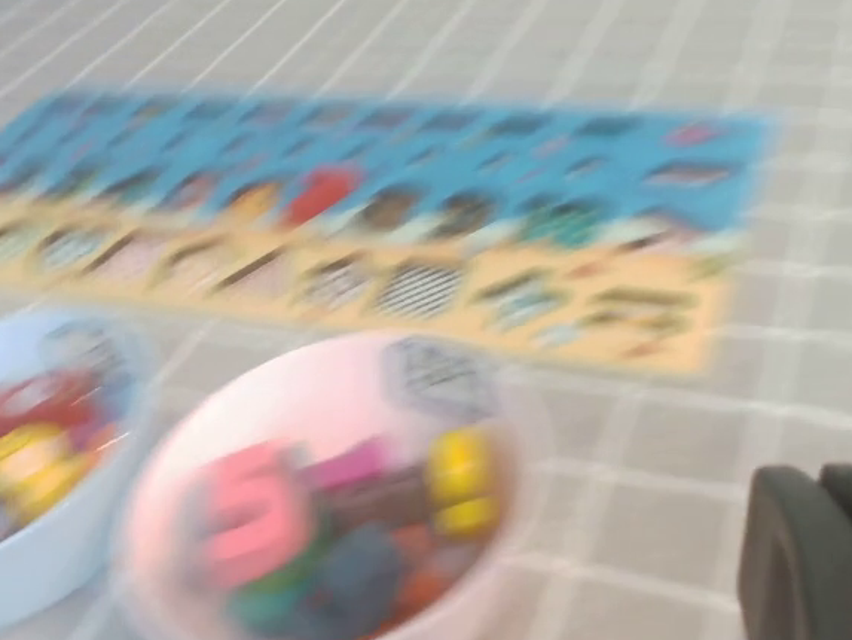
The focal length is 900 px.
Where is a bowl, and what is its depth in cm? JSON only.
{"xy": [335, 393], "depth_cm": 31.5}
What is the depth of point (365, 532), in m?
0.255
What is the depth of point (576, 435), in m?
0.322
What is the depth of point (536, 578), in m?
0.282
